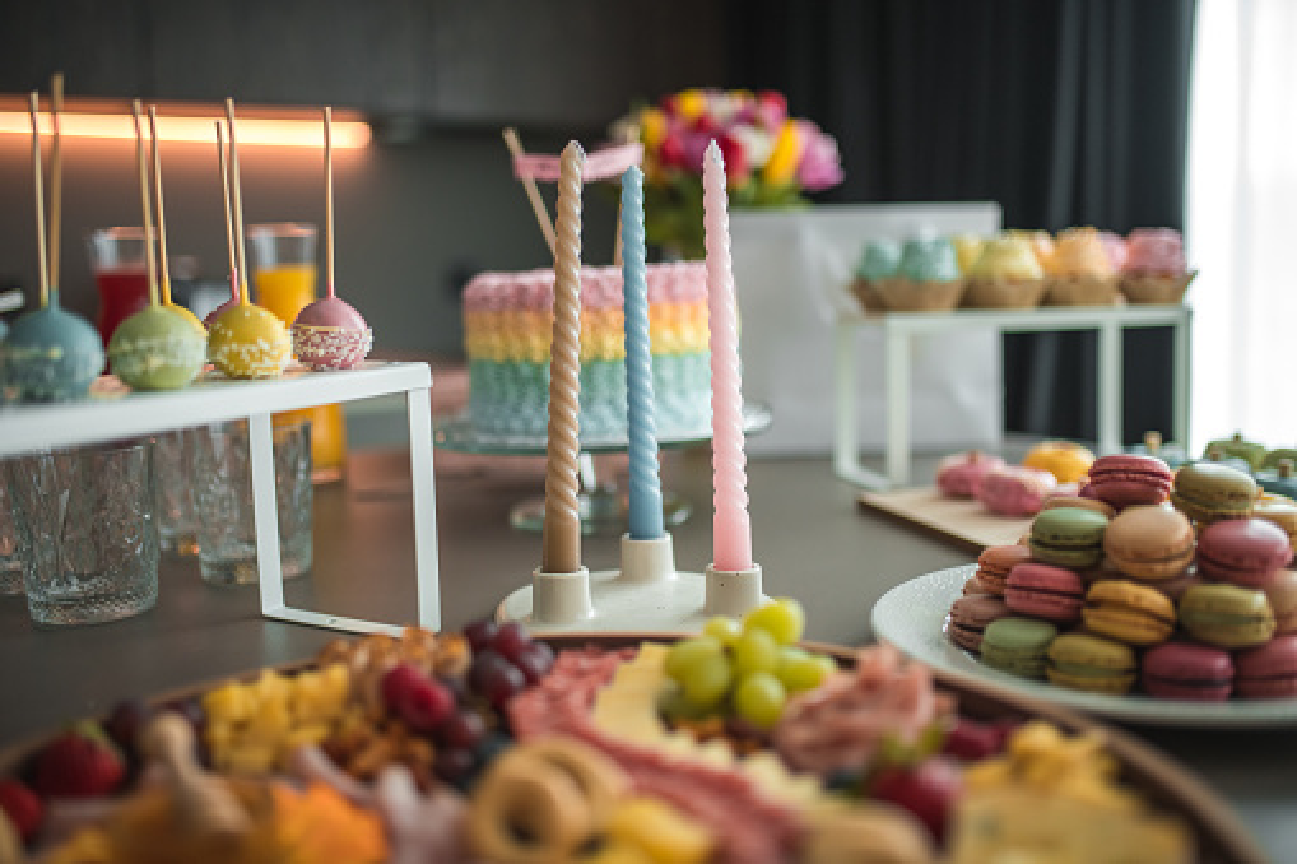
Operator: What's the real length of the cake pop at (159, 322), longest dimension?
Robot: 150 mm.
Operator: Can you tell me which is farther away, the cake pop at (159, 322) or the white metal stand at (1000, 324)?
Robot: The white metal stand.
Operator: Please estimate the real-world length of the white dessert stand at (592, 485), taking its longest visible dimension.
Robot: 271 mm.
